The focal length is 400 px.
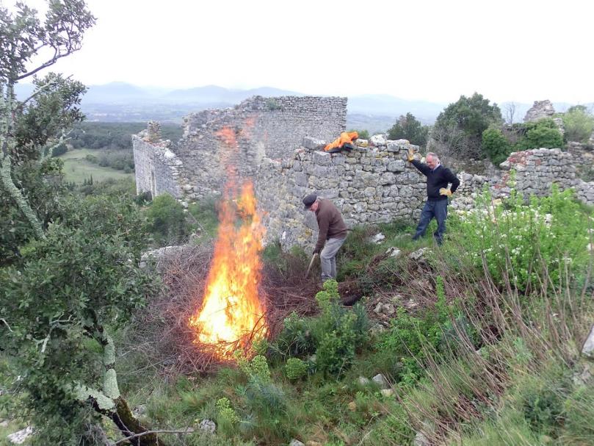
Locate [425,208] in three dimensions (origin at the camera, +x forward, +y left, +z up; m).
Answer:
(7.70, -2.50, 0.29)

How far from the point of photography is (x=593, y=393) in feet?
7.93

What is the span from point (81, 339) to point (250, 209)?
8994mm

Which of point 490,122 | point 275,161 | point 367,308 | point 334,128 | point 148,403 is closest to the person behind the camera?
point 148,403

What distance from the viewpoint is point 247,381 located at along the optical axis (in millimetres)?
5234

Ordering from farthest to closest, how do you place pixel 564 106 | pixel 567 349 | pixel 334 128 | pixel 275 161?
1. pixel 564 106
2. pixel 334 128
3. pixel 275 161
4. pixel 567 349

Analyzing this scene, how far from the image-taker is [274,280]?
7.30 m

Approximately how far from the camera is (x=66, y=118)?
12.8 feet

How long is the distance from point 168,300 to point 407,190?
519 cm

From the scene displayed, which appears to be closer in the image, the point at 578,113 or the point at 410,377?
the point at 410,377

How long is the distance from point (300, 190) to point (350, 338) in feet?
13.4

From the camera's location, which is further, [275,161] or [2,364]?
[275,161]

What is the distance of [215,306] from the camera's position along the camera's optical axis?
6746 millimetres

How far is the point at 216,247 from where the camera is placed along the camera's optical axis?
26.9 feet

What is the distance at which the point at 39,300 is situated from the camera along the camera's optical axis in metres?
3.08

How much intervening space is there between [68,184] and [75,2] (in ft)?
5.52

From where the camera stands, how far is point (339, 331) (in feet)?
17.1

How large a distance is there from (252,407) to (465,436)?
2.57 m

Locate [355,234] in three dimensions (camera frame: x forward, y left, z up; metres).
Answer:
(7.95, -1.18, -0.22)

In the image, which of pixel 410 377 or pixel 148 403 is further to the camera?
pixel 148 403

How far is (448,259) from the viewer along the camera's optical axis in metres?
5.04

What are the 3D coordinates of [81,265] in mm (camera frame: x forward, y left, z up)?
(3133, 1707, -337)

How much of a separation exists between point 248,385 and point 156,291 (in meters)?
1.84
